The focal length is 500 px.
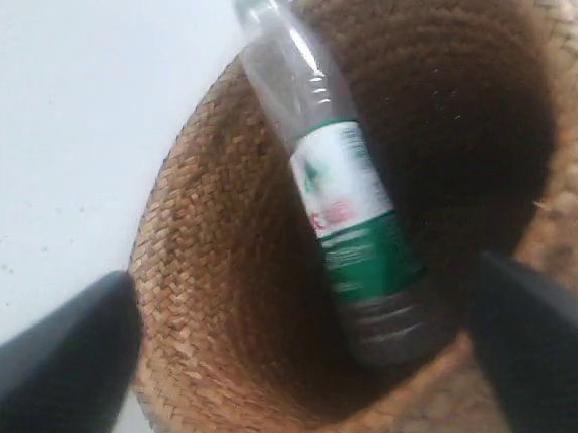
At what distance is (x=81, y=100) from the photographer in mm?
315

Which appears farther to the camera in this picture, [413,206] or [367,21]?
[413,206]

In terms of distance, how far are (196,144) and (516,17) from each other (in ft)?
0.71

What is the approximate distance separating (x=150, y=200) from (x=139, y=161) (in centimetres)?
2.9

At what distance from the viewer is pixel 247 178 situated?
36.6 centimetres

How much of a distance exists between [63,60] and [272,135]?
145mm

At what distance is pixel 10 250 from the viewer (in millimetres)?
316

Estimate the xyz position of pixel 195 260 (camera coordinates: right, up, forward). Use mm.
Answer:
(-61, -28, 328)

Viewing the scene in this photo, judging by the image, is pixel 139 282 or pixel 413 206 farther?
pixel 413 206

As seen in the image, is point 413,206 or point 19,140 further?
point 413,206

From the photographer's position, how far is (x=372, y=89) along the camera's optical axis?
1.081 feet

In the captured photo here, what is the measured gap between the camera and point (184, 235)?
332 millimetres

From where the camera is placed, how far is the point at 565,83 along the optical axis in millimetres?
170

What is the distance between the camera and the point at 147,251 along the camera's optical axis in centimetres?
31.6

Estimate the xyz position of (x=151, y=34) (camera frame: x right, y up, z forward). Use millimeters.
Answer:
(-90, 119, 325)

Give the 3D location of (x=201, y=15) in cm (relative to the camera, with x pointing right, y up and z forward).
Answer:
(-6.0, 13.7, 33.6)

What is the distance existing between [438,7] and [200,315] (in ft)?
0.71

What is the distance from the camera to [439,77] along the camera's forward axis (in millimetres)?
298

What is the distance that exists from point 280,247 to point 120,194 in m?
0.12

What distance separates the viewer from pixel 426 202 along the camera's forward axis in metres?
0.38

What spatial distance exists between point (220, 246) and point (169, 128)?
0.09 meters
